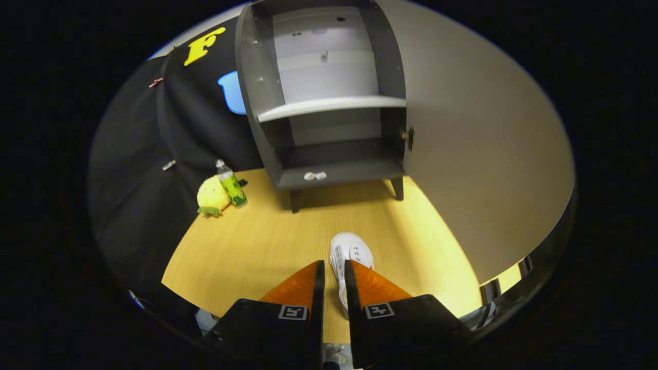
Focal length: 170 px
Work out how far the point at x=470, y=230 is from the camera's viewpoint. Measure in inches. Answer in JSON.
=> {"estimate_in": 7}
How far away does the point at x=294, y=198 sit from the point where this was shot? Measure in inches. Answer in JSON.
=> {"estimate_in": 19}
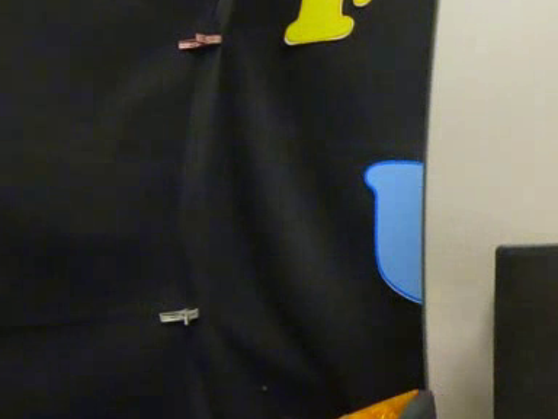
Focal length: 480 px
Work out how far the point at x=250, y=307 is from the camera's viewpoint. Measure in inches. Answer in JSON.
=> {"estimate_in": 40}
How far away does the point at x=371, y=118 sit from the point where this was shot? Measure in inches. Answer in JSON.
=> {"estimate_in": 32}
